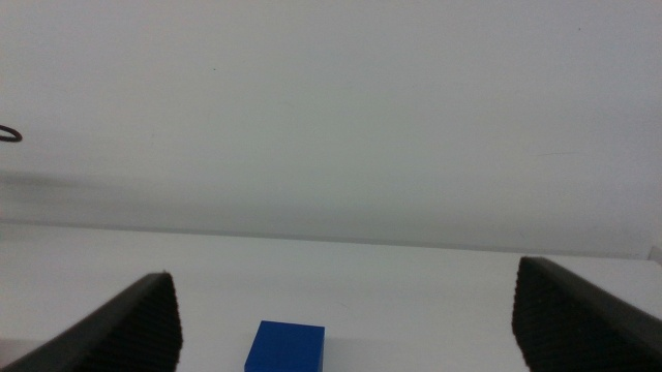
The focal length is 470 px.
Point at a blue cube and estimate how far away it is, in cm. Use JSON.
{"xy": [288, 344], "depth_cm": 37.4}
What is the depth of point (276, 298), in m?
0.487
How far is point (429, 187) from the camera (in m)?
0.634
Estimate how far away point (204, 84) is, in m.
0.584
